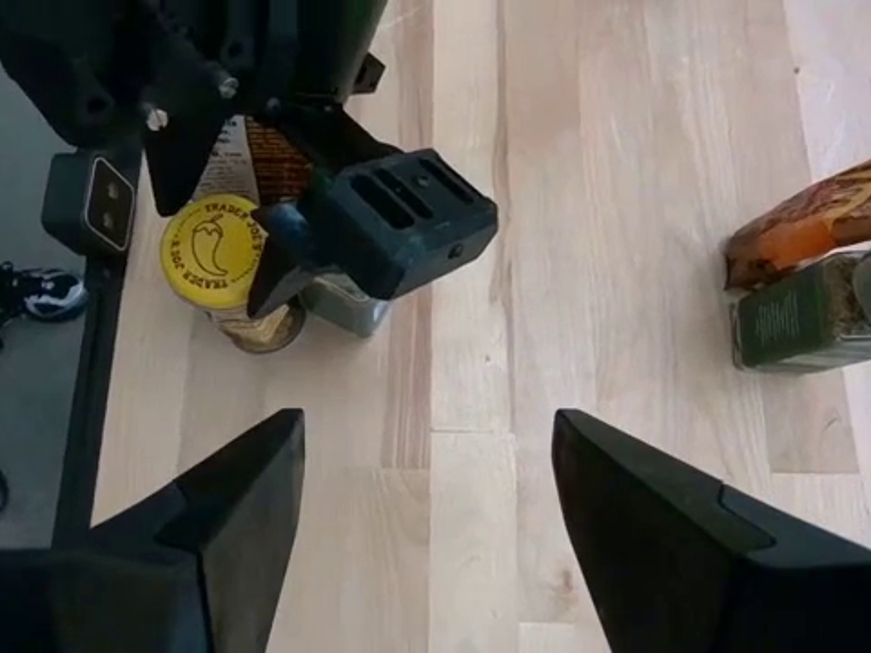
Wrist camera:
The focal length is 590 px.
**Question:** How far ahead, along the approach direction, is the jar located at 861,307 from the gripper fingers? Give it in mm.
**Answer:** 138

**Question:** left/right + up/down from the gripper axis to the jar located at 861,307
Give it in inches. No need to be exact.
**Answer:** 8 right, then 1 down

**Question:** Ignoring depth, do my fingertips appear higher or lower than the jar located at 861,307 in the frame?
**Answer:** lower

